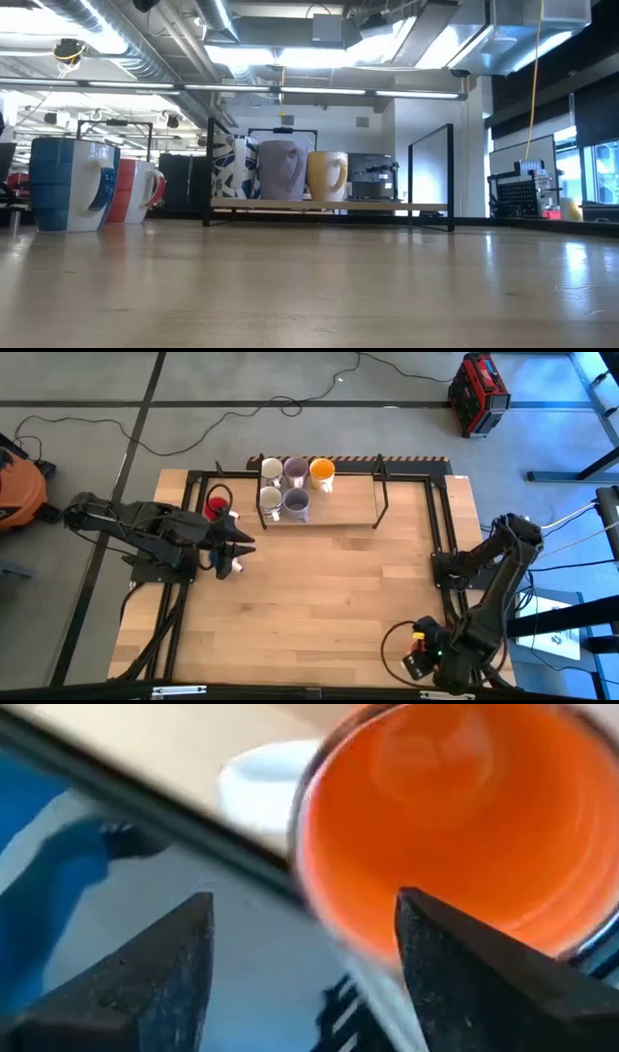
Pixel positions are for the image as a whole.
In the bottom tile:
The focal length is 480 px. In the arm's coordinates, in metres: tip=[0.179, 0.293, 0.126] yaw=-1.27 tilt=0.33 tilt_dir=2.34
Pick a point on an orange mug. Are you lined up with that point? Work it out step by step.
Orange mug: at (469, 817)
Going straight down, the gripper lands at: (367, 745)
Error right in the image: about 0.046 m
Error up in the image: about -0.026 m
Image right, in the arm's axes = (cos(yaw), sin(yaw)) = (cos(-1.27), sin(-1.27)) = (0.296, -0.955)
Image up, in the arm's axes = (-sin(yaw), cos(yaw)) = (0.955, 0.296)
Move = error right * image right + error up * image up = 0.046 * (0.296, -0.955) + (-0.026) * (0.955, 0.296) = (-0.011, -0.052) m
Target = tip + move = (0.179, 0.293) + (-0.011, -0.052) = (0.168, 0.241) m
Length of the move = sqrt((-0.011)^2 + (-0.052)^2) = 0.053 m
Lined up (within 0.02 m)? 0.053 >= 0.02, so no
